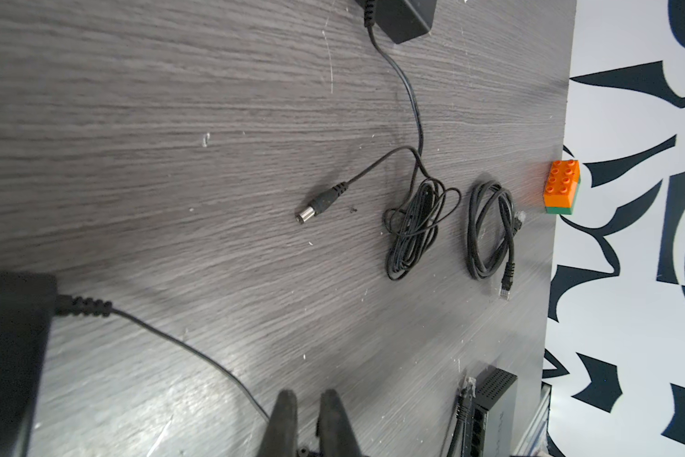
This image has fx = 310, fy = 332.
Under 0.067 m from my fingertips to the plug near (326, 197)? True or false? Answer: False.
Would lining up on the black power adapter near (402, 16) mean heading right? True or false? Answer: True.
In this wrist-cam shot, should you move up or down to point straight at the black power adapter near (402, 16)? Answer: up
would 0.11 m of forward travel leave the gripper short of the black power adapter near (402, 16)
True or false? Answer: True.
